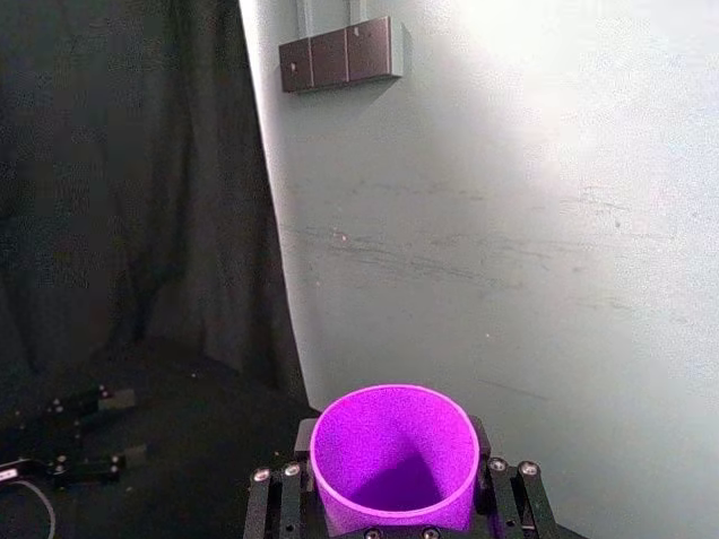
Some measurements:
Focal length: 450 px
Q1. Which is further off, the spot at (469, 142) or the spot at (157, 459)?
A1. The spot at (469, 142) is the farther one.

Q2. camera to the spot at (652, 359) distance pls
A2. 610 millimetres or so.

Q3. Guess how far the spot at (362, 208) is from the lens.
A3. It's about 869 millimetres away.

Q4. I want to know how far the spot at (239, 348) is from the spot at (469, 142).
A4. 663 millimetres or so.

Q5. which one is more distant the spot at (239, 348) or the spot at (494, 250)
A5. The spot at (239, 348) is the more distant one.

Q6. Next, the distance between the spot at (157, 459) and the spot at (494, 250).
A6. Close to 565 millimetres.

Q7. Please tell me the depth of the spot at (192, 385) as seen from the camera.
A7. The camera is 710 millimetres from the spot at (192, 385).

